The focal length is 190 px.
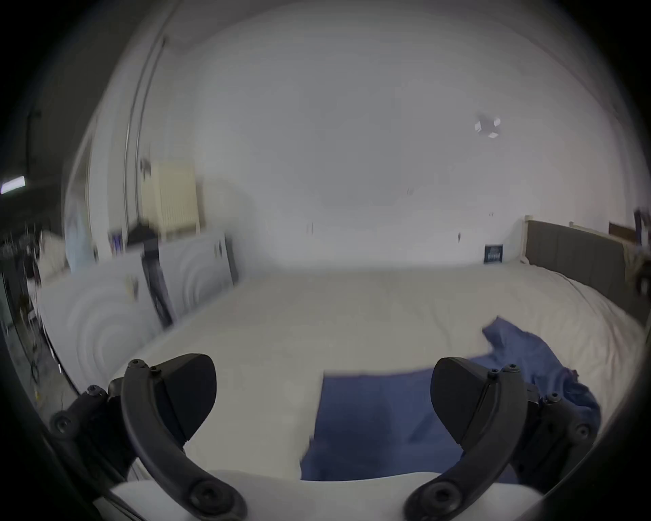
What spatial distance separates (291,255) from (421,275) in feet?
2.71

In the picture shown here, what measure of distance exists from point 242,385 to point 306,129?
132.8 centimetres

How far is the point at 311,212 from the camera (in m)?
1.19

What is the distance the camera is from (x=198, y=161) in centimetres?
123.8

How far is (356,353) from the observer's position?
0.47 meters

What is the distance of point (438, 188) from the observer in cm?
100.3

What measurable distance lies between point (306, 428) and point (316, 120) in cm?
142.5

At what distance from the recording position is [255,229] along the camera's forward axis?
1293mm

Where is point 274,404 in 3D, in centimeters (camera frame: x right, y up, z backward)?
(-10.9, -30.2, -32.8)

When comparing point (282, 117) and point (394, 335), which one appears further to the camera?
point (282, 117)

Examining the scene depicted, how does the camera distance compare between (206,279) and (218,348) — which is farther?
(206,279)

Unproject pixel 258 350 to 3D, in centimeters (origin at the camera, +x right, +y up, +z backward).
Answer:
(-19.6, -25.8, -50.4)

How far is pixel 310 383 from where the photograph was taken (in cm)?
38.3

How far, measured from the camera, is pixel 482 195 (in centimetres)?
94.3

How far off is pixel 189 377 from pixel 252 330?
2.000 ft

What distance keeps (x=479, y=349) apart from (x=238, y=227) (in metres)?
1.50

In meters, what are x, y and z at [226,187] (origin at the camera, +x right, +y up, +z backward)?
(-0.745, 0.553, -1.254)

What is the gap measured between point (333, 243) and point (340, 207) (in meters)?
0.23

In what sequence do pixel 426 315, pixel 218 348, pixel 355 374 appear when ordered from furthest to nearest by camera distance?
pixel 426 315
pixel 218 348
pixel 355 374

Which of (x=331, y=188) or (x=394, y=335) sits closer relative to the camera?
(x=394, y=335)

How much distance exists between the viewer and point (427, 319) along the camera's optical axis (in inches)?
22.35

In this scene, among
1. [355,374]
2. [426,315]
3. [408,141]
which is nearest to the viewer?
[355,374]

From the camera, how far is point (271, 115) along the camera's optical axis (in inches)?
41.25
